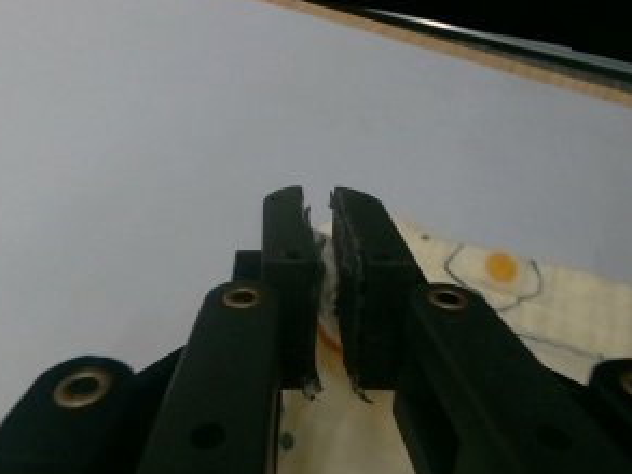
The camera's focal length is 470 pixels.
Operator: Need the farther of the point at x=136, y=16 and the point at x=410, y=363 from the camera.
Robot: The point at x=136, y=16.
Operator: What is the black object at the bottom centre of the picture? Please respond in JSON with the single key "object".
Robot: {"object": "robotic gripper"}
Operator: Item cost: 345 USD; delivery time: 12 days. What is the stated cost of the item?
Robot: 345 USD
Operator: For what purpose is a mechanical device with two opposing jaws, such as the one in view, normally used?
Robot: It is normally used to grasp and hold objects.
Operator: Does the point at x=100, y=431 or the point at x=52, y=319 sit farther from the camera?
Robot: The point at x=52, y=319.
Operator: How far does the camera sit from the point at x=287, y=134?
Robot: 20.4 cm.
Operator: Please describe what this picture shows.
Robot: A black two-fingered gripper is positioned over a cream-coloured patterned cloth lying on a pale, plain surface.
Operator: I want the one farther from the camera, the cloth at x=520, y=294 or the point at x=587, y=179.
Robot: The point at x=587, y=179.
